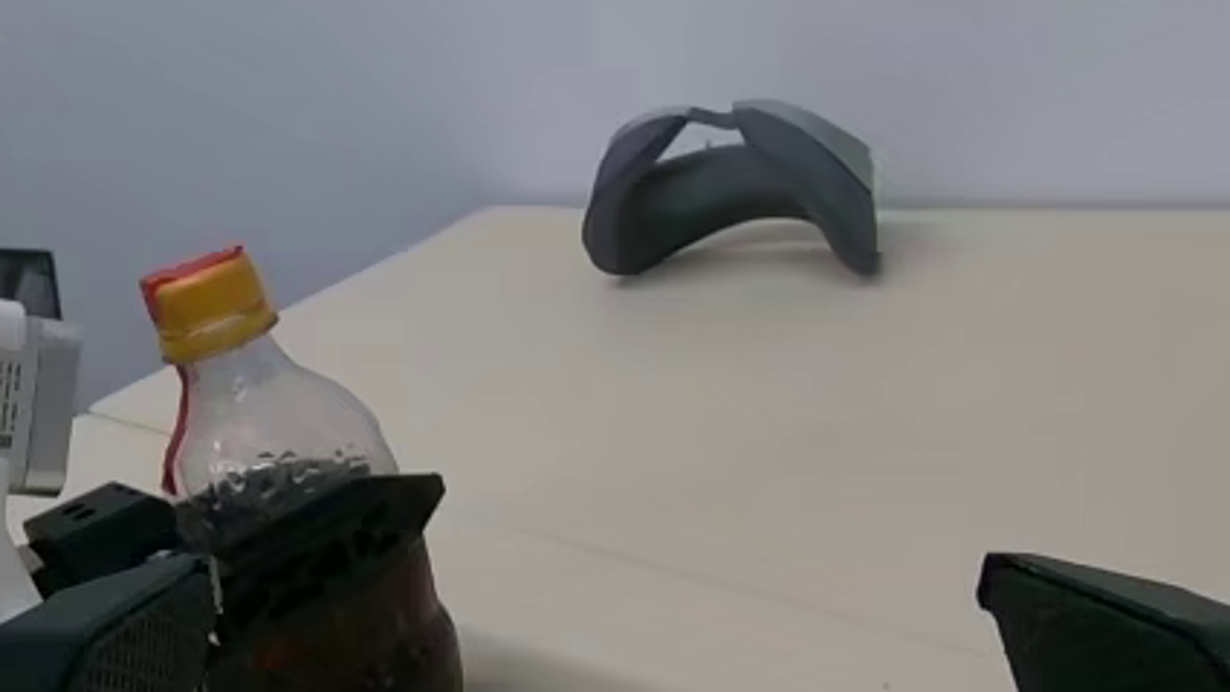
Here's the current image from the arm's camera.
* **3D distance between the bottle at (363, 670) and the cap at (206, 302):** 0.11m
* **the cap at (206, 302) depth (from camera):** 0.28m
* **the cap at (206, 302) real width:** 0.03m
